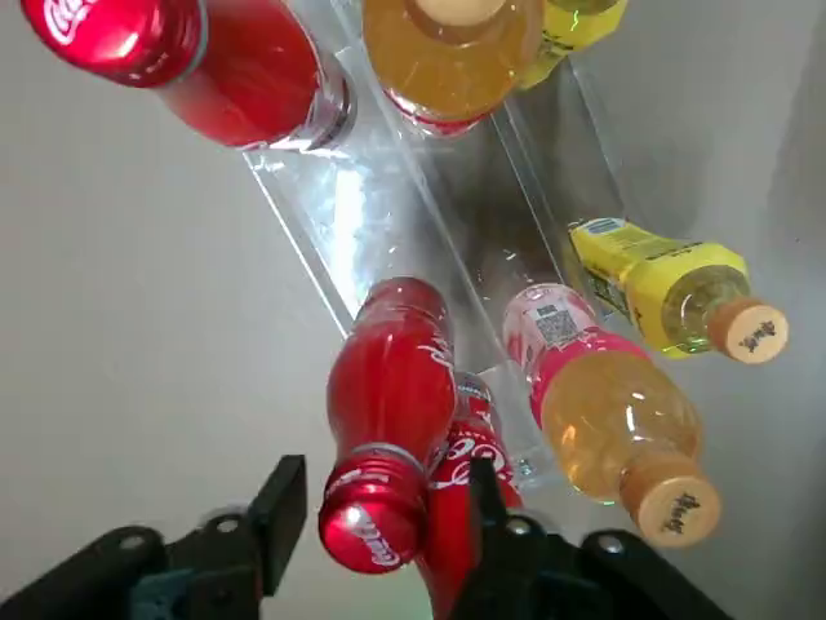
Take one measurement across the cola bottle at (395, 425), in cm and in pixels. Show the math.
Actual span ≈ 4.1 cm
Edges: (329, 421), (448, 429)
Apparent span = √((448 - 329)² + (429 - 421)²) = 119 px
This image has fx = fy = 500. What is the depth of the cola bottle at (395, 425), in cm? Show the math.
Distance = focal length · actual span / apparent span = 500 · 4.1 / 119 = 17.2 cm
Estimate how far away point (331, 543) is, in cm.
12.6
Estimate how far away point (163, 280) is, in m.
0.45
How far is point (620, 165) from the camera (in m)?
0.42
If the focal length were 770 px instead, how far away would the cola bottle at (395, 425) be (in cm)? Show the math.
Distance = focal length · actual span / apparent span = 770 · 4.1 / 119 = 26.5 cm
